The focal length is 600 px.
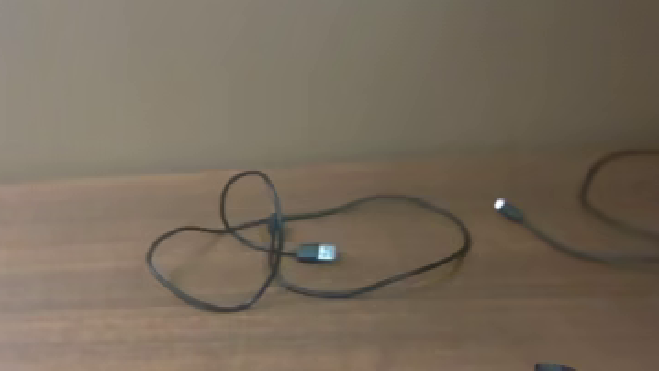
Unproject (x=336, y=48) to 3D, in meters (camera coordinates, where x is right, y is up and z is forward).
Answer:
(0.006, 0.136, 0.596)

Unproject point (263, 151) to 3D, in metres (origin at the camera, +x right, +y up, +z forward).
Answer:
(-0.072, 0.037, 0.635)

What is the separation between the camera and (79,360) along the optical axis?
0.369m

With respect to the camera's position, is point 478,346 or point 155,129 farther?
point 155,129

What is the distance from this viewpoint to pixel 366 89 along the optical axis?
617mm

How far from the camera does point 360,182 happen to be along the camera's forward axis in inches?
23.33

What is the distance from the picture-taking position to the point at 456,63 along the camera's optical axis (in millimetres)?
615

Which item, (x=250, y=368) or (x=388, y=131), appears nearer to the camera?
(x=250, y=368)

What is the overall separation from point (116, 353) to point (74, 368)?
0.028m

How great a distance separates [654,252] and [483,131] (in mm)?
218

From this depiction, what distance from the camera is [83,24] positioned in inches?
22.03

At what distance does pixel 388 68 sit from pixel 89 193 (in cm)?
32.9

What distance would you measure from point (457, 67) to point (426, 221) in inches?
7.15

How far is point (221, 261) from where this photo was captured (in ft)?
1.546

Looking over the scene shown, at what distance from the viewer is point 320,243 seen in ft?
1.626

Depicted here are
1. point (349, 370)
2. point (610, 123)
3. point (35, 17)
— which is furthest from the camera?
point (610, 123)

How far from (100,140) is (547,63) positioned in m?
0.468

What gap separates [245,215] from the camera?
0.536 metres

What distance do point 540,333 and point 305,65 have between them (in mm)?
335

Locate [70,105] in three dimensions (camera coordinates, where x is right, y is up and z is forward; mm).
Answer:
(-271, 84, 593)

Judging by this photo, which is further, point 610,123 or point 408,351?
point 610,123

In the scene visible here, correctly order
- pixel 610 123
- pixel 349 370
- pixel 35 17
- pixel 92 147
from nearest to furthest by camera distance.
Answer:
pixel 349 370 → pixel 35 17 → pixel 92 147 → pixel 610 123

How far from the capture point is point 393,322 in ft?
1.328
